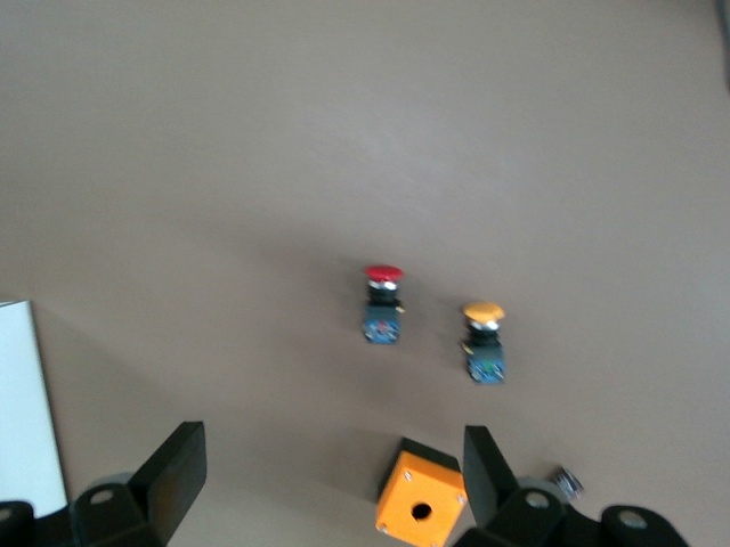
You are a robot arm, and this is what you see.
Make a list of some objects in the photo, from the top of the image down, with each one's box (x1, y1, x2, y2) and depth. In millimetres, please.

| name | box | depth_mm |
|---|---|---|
| white box | [0, 302, 67, 517] | 484 |
| yellow push button switch | [376, 439, 467, 547] | 450 |
| small metal cylinder | [549, 467, 584, 501] | 487 |

